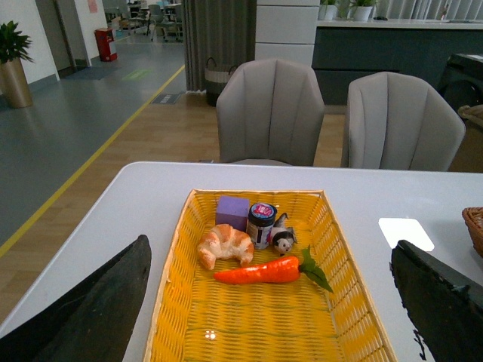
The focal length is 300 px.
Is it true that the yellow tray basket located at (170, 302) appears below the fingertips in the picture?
Yes
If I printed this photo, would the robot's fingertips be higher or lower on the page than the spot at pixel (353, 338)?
Higher
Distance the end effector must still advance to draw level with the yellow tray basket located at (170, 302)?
19.0 centimetres
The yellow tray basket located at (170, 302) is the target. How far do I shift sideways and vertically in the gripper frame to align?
Left by 10.3 centimetres; down by 26.7 centimetres
